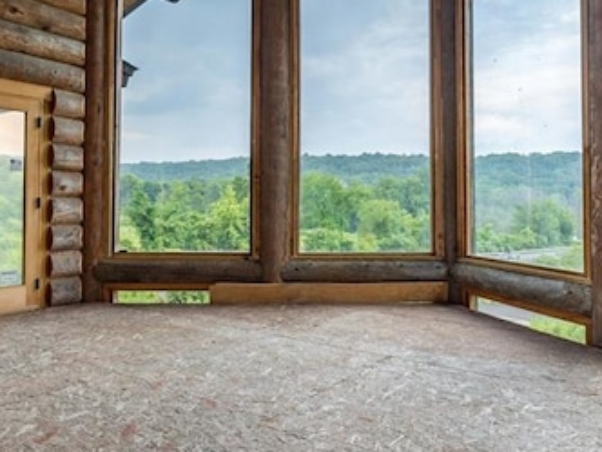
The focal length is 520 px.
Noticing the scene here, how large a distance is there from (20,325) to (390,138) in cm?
394

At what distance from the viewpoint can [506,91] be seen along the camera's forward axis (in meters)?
4.84

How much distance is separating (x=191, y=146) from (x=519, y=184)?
3.27 m

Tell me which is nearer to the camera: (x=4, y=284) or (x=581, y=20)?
(x=581, y=20)

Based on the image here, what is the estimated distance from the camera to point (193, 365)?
316 centimetres

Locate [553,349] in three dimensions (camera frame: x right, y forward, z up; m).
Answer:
(1.77, 3.67, -0.87)

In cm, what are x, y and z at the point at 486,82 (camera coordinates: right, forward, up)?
(179, 508, 138)

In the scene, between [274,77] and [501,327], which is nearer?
[501,327]

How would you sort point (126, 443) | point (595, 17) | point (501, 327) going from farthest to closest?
1. point (501, 327)
2. point (595, 17)
3. point (126, 443)

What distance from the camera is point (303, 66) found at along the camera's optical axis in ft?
18.3

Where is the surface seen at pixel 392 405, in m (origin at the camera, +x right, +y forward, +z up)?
(0.45, 2.55, -0.89)

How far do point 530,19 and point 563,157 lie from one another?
4.26ft

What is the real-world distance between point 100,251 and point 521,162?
167 inches

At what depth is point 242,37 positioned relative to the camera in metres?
5.57

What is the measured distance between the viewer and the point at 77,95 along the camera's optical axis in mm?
5333

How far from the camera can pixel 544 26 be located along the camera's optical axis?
441 cm

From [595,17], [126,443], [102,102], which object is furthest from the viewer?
[102,102]

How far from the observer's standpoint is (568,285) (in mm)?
4058

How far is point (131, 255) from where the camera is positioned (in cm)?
548

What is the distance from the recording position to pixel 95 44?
213 inches

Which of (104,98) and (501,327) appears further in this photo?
(104,98)

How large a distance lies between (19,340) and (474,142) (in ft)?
14.5

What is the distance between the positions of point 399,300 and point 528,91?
233 centimetres
